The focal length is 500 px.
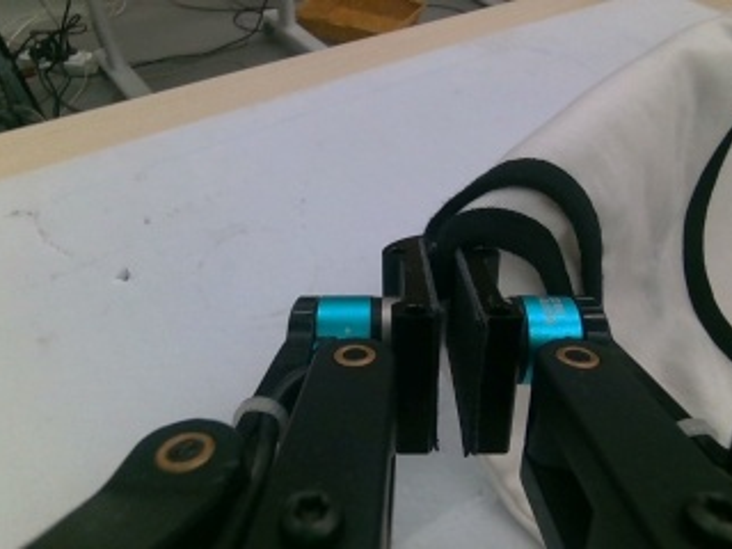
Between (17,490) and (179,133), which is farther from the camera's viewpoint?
(179,133)

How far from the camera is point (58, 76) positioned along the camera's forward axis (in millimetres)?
1571

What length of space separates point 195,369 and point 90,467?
0.140ft

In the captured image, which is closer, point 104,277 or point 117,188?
point 104,277

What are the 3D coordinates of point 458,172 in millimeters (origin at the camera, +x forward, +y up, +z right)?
(261, 54, 49)

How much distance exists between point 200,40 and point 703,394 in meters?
1.933

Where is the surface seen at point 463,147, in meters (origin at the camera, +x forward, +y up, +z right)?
(0.277, 0.071, 0.055)

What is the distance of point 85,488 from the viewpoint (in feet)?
0.504

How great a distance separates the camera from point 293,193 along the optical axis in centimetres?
24.6

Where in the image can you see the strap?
(502, 229)

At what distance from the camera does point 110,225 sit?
0.748 feet

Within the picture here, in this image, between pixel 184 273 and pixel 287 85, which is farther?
pixel 287 85

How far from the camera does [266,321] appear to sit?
19.6 centimetres

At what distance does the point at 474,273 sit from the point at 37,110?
1618 mm

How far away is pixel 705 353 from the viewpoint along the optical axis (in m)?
0.187

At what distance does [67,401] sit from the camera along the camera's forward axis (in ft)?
0.564

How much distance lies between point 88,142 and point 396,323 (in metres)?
0.258

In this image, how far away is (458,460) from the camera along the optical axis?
160 mm
